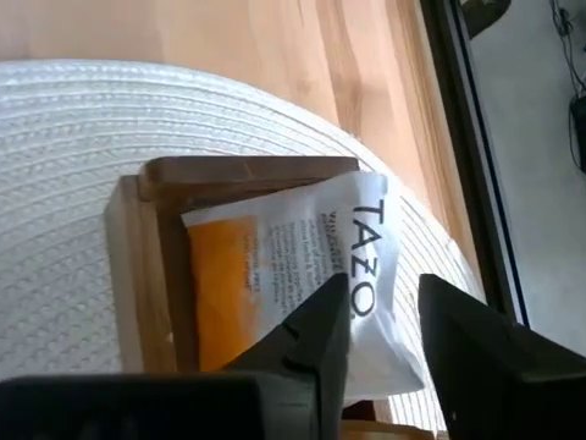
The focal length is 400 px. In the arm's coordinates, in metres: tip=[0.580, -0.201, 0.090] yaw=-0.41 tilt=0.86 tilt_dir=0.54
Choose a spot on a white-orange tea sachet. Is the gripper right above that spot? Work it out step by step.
White-orange tea sachet: at (278, 287)
Where the gripper would land: (386, 291)
Offset right in the picture: about -0.027 m
Offset up in the picture: about 0.000 m
Picture right, in the arm's axes = (cos(yaw), sin(yaw)) = (cos(-0.41), sin(-0.41)) = (0.917, -0.399)
Picture up, in the arm's axes = (-sin(yaw), cos(yaw)) = (0.399, 0.917)
Move = offset right * picture right + offset up * picture up = -0.027 * (0.917, -0.399) + 0.000 * (0.399, 0.917) = (-0.025, 0.011) m
New position = tip + move = (0.580, -0.201) + (-0.025, 0.011) = (0.555, -0.190) m
Distance to move = sqrt((-0.025)^2 + 0.011^2) = 0.027 m
Lined up (within 0.02 m)? 0.027 >= 0.02, so no
